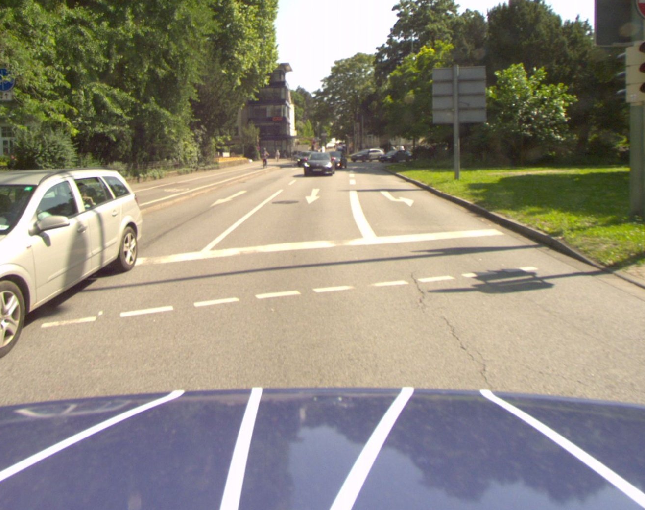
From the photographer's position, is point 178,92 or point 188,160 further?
point 188,160

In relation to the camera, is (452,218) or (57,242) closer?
(57,242)

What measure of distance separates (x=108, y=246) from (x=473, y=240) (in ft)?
22.8

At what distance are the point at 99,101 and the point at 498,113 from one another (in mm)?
24855

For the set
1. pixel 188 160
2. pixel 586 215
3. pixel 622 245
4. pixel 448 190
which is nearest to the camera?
pixel 622 245

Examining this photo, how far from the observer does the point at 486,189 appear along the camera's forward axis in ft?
55.2

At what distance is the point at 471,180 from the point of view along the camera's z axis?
2089cm

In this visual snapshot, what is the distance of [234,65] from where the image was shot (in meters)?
45.5

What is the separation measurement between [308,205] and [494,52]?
23552 millimetres

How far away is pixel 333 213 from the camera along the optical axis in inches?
492

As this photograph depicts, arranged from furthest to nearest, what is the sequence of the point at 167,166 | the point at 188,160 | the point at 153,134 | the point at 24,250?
the point at 188,160
the point at 167,166
the point at 153,134
the point at 24,250

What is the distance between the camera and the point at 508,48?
3046cm

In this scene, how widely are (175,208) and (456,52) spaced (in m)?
26.8

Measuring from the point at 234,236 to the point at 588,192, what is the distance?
1158cm

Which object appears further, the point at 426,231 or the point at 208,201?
the point at 208,201

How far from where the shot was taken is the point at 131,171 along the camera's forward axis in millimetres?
20495

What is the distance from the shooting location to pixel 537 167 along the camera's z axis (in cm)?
2904

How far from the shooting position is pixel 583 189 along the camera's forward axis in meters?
16.0

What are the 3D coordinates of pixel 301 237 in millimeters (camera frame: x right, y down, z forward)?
(-465, -368, 9153)

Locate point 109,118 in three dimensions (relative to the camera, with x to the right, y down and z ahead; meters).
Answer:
(-10.25, -6.39, 19.47)

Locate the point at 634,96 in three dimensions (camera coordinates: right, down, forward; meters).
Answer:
(4.38, -2.30, 6.74)

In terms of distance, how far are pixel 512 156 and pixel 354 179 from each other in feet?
60.0

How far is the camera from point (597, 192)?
14716mm
